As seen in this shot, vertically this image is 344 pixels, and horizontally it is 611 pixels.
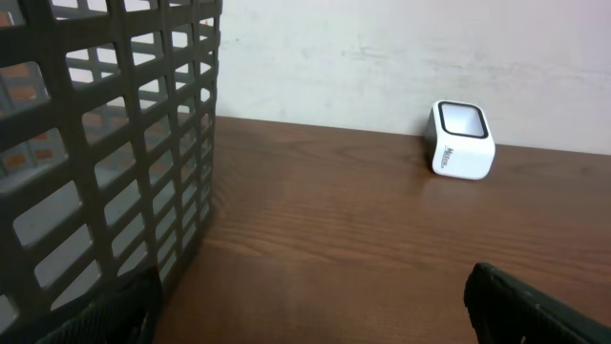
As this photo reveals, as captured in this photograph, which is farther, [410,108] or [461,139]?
[410,108]

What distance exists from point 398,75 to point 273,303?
0.457 meters

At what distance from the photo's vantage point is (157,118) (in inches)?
6.85

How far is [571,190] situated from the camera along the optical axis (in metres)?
0.490

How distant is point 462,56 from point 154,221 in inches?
21.93

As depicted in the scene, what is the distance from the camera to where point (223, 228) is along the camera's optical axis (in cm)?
34.6

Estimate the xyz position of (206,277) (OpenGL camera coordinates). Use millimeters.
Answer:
(-95, -98, -288)

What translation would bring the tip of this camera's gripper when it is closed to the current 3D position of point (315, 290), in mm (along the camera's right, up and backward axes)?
(8, -76, -194)

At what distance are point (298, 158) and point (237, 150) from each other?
9.9 centimetres

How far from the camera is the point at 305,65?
56.5cm

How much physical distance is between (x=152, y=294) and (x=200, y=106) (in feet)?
0.561

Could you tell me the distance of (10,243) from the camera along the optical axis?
101 mm

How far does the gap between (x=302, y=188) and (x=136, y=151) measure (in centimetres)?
27.9

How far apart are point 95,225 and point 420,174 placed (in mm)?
446

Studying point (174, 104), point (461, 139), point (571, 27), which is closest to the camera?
point (174, 104)

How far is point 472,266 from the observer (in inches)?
13.10

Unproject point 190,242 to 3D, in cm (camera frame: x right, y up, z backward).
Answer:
(-10.9, -6.5, -28.6)

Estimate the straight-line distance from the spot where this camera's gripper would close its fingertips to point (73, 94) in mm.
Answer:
107

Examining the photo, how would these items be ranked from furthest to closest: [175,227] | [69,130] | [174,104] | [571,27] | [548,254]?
1. [571,27]
2. [548,254]
3. [175,227]
4. [174,104]
5. [69,130]

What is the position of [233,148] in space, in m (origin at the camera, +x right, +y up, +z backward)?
(-0.121, 0.039, -0.504)

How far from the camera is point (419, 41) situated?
1.752ft

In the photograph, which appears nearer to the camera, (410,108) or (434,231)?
(434,231)

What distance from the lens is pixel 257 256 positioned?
31.7 centimetres

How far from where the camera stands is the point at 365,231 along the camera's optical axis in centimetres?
36.4

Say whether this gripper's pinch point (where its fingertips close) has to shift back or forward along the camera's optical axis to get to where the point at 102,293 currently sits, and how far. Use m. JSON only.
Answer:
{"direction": "back", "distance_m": 0.022}

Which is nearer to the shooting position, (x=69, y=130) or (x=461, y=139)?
(x=69, y=130)

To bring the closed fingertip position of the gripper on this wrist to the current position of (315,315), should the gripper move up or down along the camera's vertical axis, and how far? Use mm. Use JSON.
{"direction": "down", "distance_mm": 90}
